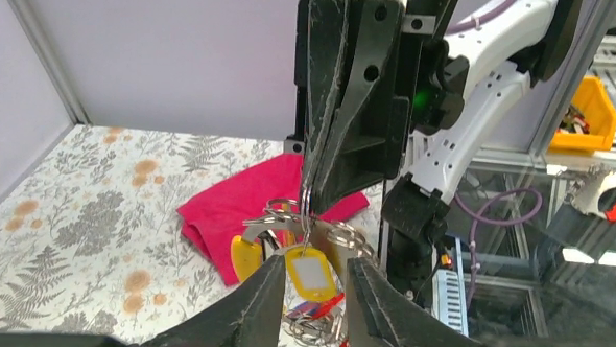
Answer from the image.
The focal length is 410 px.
Give the distance from the end effector fingertips to the yellow key at pixel [307, 265].
A) 2.5 cm
B) 4.4 cm
B)
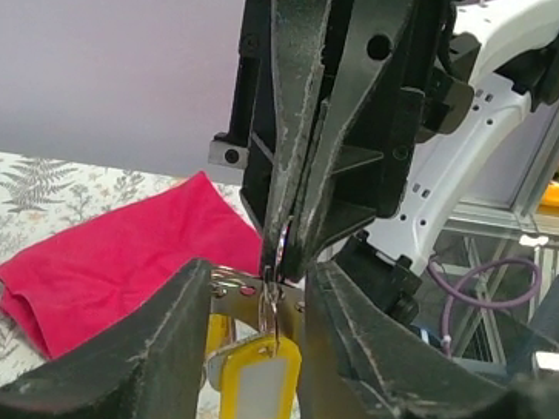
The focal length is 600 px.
Give the distance from the end effector fingertips to the small yellow tag at pixel [259, 375].
A) 3.7 cm
B) 6.4 cm
A)
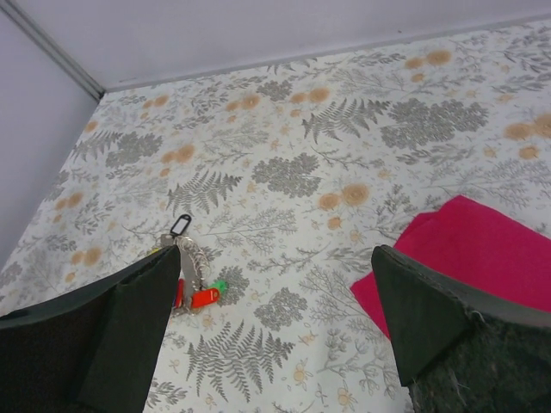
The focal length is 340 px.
Give the distance from the end effector fingertips to the magenta cloth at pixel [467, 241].
A) 16.7 cm
B) 32.5 cm
C) 8.6 cm
D) 62.9 cm
B)
